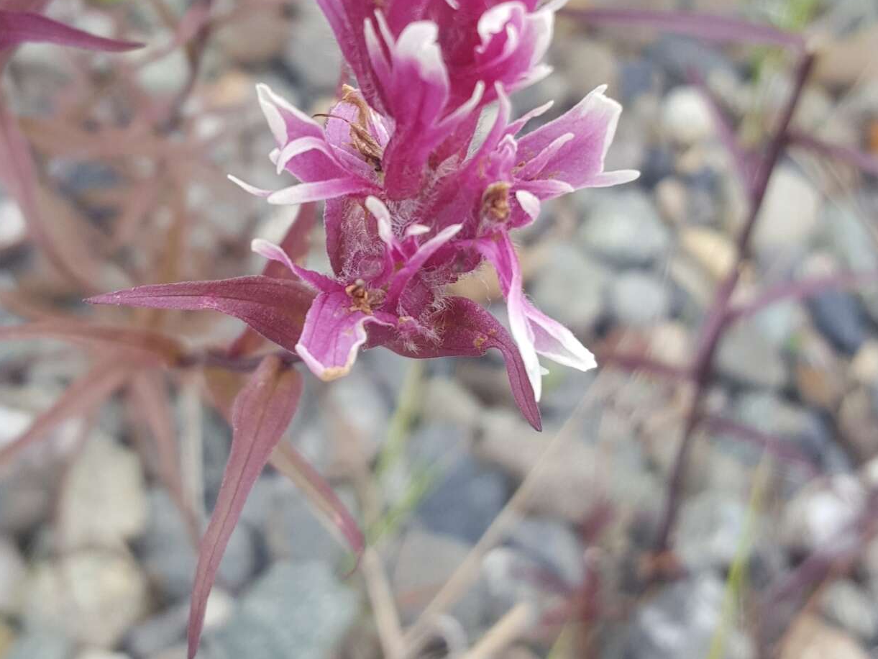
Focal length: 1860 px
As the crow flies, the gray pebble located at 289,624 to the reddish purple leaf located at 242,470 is 10.6cm.
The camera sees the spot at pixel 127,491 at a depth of 31.5cm.
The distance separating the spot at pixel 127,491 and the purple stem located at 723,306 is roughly 10.8cm.
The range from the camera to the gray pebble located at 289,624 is 30.1cm.
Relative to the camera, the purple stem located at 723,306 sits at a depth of 27.6cm.
